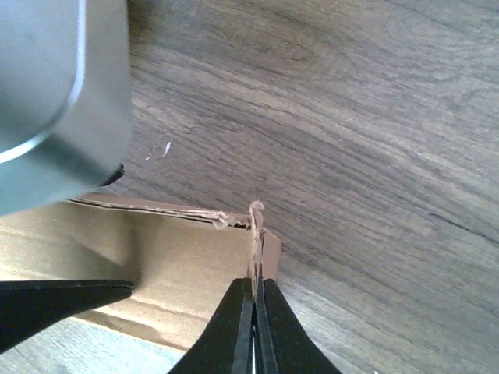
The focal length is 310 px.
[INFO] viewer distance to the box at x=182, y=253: 12 centimeters.
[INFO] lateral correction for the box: Left.
